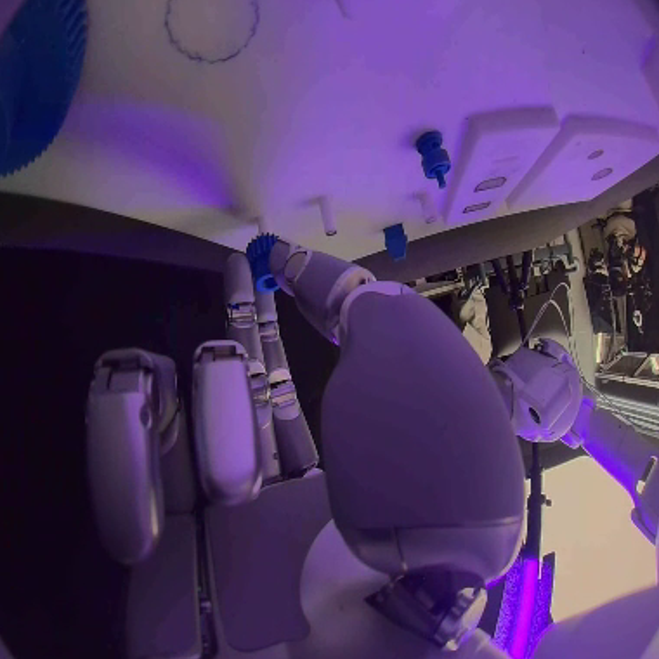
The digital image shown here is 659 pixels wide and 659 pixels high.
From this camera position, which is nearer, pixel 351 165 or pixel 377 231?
pixel 351 165

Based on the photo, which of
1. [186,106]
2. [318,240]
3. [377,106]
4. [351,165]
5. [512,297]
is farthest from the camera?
[512,297]

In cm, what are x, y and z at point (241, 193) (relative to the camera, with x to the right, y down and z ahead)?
(-4.4, -5.6, 10.6)

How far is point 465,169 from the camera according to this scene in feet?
0.36

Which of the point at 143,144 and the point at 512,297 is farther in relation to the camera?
the point at 512,297

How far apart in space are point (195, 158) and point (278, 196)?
52 millimetres

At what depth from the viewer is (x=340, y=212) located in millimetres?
156

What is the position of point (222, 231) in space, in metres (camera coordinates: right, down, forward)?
(-0.068, -0.051, 0.136)

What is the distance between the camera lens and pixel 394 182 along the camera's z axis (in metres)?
0.13

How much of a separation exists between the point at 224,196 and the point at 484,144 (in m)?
0.13

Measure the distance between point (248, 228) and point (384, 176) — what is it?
0.09m

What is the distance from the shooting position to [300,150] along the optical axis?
91mm

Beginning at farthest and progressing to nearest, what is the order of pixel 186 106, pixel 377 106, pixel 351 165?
pixel 351 165 → pixel 377 106 → pixel 186 106

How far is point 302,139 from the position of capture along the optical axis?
85 mm

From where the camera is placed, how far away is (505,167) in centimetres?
10.7

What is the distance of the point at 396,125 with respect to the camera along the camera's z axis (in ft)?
0.28

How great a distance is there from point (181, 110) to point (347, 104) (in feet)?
0.19

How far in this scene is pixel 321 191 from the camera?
126 millimetres

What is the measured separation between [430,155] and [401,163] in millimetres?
22

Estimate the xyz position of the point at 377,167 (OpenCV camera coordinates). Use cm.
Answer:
(2.6, -7.0, 11.4)

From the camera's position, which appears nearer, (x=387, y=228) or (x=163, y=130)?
(x=163, y=130)

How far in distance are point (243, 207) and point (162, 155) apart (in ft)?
0.18

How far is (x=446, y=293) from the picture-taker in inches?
61.80
